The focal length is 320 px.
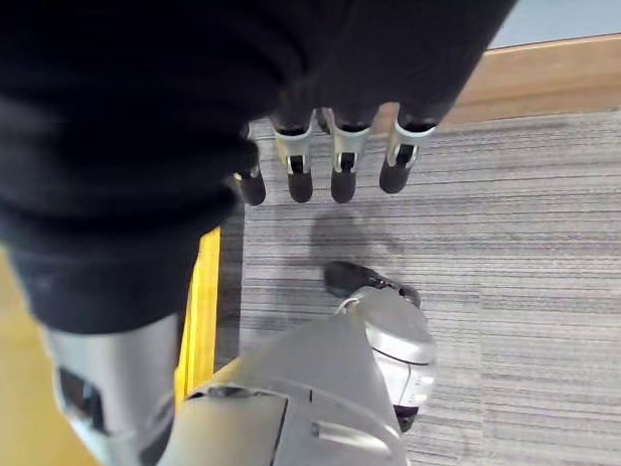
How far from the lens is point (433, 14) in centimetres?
7.3

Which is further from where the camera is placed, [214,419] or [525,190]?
[525,190]

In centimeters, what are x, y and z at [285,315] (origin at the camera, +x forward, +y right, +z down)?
(64.6, -5.2, 17.1)

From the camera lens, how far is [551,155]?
58.7cm

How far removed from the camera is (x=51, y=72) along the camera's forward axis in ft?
0.144

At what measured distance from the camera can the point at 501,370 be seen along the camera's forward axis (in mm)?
566

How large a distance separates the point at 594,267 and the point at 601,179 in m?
0.149

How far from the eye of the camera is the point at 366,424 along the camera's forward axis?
187 mm

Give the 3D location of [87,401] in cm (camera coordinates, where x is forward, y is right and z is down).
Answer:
(6.1, -4.5, 3.4)

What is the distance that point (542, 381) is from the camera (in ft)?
1.819

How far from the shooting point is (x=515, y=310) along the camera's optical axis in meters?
0.575

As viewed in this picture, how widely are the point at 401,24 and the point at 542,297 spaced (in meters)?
0.648

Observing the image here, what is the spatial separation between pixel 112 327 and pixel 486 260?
0.640m

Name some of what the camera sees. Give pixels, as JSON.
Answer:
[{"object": "grey floor", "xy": [509, 245]}]

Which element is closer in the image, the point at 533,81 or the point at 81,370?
the point at 81,370

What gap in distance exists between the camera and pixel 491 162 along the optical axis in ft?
1.973

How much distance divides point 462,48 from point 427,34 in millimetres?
12

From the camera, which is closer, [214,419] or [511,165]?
[214,419]
